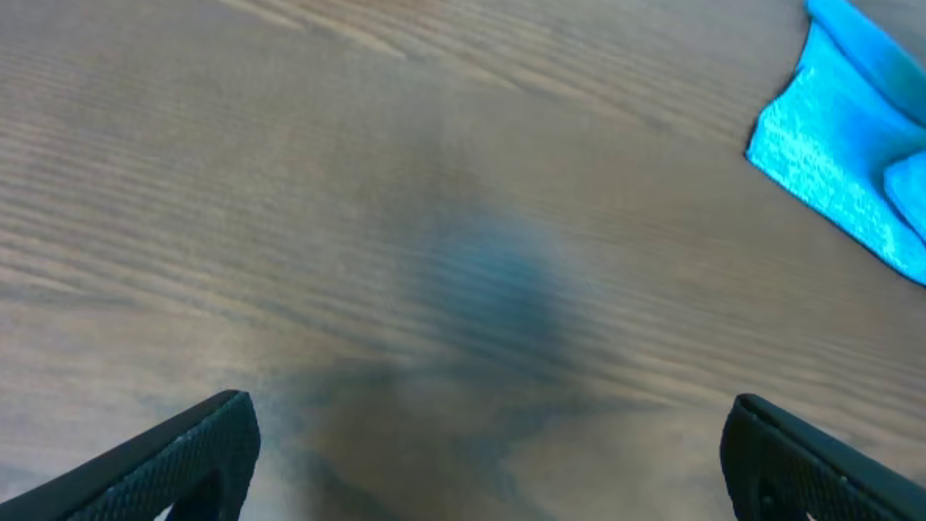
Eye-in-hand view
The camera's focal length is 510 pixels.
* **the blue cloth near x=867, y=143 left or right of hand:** right
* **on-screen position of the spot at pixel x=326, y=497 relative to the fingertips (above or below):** below
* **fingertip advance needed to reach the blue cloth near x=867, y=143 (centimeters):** 30.7
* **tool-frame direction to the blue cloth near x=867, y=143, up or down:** down
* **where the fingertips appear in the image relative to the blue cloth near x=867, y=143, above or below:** below
